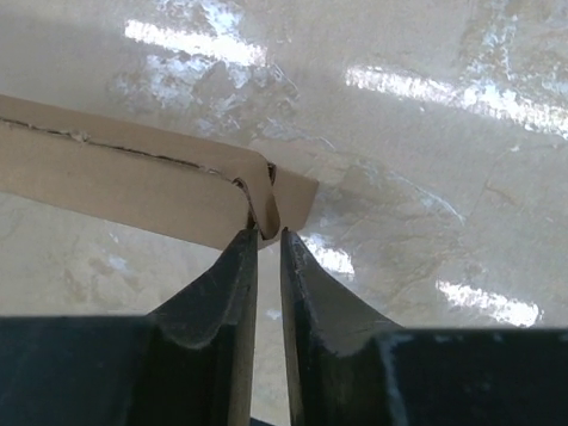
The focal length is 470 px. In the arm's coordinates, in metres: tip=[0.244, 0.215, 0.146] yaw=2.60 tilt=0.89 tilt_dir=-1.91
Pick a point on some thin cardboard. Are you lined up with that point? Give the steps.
Thin cardboard: pixel (192, 189)
Where the gripper would land if it went straight down: (324, 210)
Gap right in the image ≈ -0.027 m
Gap up in the image ≈ 0.016 m
Image right, in the arm's axes = (cos(yaw), sin(yaw)) = (cos(2.60), sin(2.60)) = (-0.857, 0.516)
Image up, in the arm's axes = (-sin(yaw), cos(yaw)) = (-0.516, -0.857)
Move = gap right × image right + gap up × image up = -0.027 × (-0.857, 0.516) + 0.016 × (-0.516, -0.857) = (0.015, -0.028) m
Goal = tip + move = (0.244, 0.215) + (0.015, -0.028) = (0.259, 0.187) m
Length of the move = √(0.015² + (-0.028)²) = 0.032 m
Lined up (within 0.02 m)? 0.032 ≥ 0.02, so no
